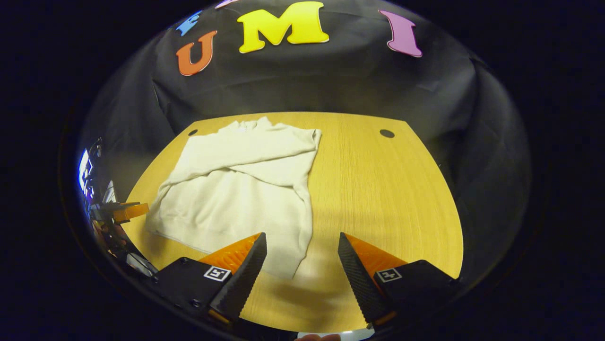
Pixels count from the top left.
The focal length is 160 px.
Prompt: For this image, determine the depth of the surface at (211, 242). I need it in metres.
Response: 0.220 metres

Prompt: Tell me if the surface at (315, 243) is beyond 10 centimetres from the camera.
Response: yep

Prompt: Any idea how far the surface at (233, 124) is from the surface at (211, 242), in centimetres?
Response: 49.0 centimetres

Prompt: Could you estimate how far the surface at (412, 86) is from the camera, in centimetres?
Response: 38.0 centimetres

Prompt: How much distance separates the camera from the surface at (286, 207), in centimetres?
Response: 28.3 centimetres

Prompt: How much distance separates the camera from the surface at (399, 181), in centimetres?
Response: 31.3 centimetres

